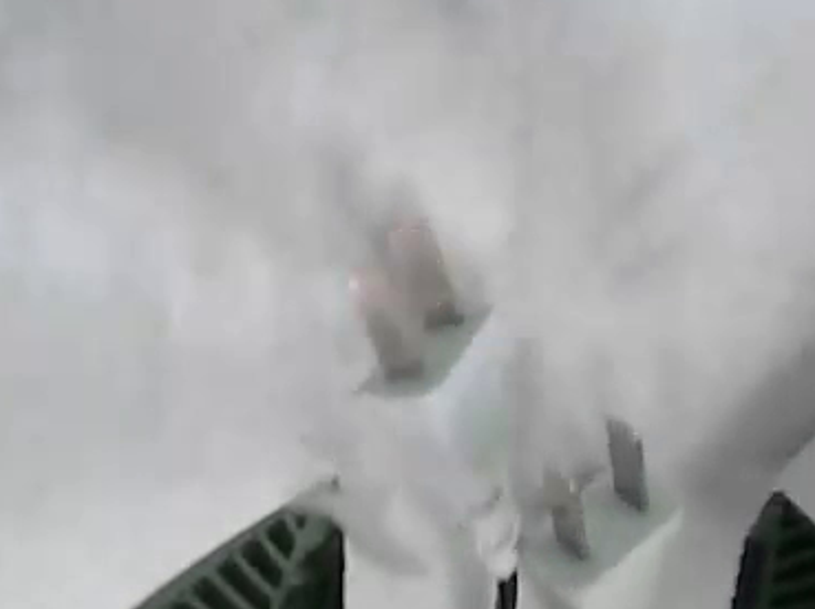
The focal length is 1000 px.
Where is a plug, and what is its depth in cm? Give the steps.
Location: (595, 563)
Endpoints: (543, 532), (662, 566)
Apparent size = sqrt((662 - 543)**2 + (566 - 532)**2) = 124 px
Physical size ~ 2.1 cm
Distance from the camera = focal length * physical size / apparent size = 1000 * 2.1 / 124 = 16.9 cm
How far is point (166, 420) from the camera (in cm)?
16.6
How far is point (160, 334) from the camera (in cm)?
15.6
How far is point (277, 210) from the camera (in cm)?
14.2
